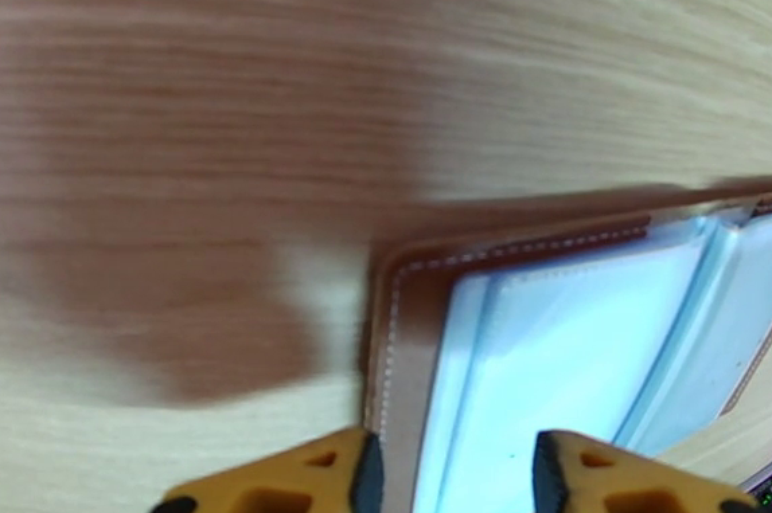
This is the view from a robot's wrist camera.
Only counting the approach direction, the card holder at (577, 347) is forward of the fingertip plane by 1in.
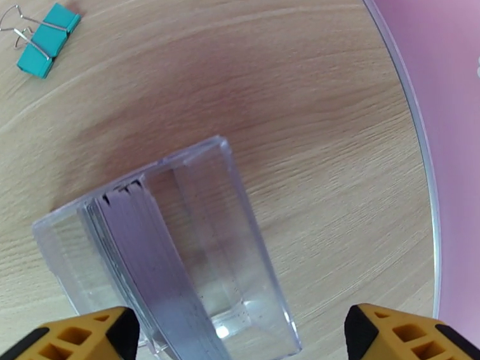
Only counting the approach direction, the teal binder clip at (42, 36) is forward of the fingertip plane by 4in.
